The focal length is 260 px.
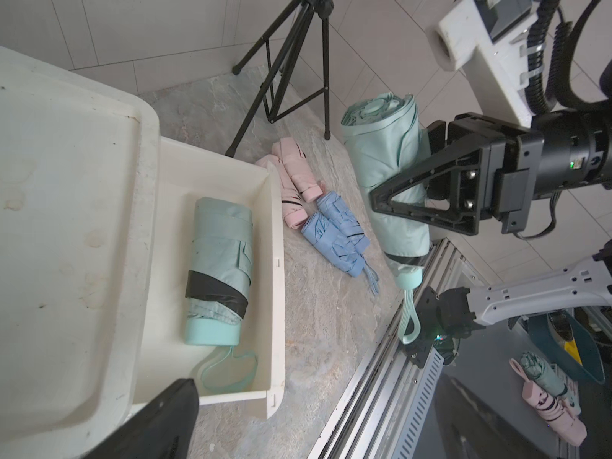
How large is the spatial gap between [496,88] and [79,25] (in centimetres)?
58.7

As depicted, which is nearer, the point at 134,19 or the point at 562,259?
the point at 134,19

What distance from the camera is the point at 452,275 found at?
2.388ft

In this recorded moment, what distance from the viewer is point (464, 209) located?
18.3 cm

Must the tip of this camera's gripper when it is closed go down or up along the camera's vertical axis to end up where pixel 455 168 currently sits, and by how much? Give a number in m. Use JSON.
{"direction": "up", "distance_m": 0.094}

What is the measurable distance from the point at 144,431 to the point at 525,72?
26.5 cm

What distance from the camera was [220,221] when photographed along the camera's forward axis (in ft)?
0.983

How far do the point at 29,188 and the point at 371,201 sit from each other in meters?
0.256

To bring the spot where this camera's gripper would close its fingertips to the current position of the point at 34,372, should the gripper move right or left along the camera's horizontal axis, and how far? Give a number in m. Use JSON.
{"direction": "left", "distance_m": 0.169}

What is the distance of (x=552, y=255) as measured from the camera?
2.168 ft

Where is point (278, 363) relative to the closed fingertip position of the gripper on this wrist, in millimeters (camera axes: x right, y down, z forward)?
(-29, 63, 143)

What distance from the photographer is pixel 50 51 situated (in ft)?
1.413

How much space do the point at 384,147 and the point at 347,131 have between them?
1.18 inches

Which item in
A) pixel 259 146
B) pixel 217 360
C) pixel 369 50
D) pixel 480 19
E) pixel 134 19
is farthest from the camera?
pixel 369 50

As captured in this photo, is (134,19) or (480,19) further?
(134,19)

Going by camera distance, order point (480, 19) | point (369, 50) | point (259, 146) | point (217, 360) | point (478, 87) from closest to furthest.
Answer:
point (480, 19) < point (478, 87) < point (217, 360) < point (259, 146) < point (369, 50)

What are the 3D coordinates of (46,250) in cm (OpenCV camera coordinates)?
(-18.3, 1.4, 18.9)

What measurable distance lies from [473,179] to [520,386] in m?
0.795

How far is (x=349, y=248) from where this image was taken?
57.5 cm

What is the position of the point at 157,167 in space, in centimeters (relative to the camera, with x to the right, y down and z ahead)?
(-13.8, -5.3, 24.9)

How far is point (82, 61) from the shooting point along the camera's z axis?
0.469 metres

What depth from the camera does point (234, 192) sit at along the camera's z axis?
35.1cm

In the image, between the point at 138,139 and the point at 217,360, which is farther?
the point at 217,360

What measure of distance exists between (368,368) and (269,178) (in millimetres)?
412

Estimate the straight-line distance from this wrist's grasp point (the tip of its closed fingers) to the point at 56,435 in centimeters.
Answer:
16.0

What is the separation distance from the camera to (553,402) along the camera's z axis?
2.007ft

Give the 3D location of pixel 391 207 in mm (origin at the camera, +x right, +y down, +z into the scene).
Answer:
(67, -15, 198)
